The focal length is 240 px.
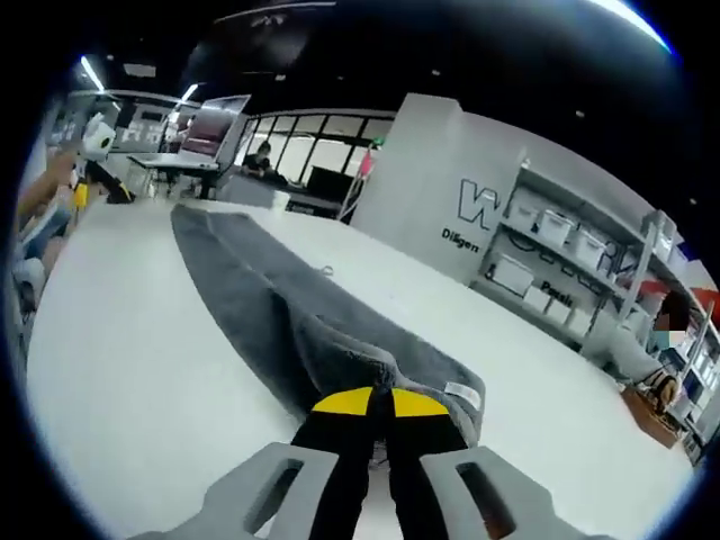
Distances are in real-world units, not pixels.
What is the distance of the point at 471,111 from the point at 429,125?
603 millimetres

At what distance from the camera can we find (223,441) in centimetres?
10.7

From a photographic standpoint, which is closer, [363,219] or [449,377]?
[449,377]

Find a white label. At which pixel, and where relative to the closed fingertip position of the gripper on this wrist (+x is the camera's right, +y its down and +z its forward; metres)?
[462,390], offset (0.096, 0.076, 0.121)

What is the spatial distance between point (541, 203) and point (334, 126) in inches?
149.43

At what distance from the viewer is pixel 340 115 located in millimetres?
3724

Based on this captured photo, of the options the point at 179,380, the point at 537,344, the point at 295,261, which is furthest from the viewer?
the point at 537,344

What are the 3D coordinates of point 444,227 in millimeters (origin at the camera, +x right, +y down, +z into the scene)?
(830, -612, 2608)

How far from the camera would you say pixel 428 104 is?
7.773ft

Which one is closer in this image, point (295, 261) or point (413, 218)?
point (295, 261)

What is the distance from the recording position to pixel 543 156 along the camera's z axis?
1.897 metres

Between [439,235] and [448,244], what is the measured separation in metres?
0.149

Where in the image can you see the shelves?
[633,295]

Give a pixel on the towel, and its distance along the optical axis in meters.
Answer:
(259, 304), 0.261 meters

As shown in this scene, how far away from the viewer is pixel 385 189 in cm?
280.1

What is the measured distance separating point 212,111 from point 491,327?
1124mm

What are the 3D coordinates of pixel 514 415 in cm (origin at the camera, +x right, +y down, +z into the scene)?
(19.2, 18.2, 24.2)

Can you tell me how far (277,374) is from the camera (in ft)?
0.602

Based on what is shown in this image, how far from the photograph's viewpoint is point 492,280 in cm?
204.4

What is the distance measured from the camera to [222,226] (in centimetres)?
45.4
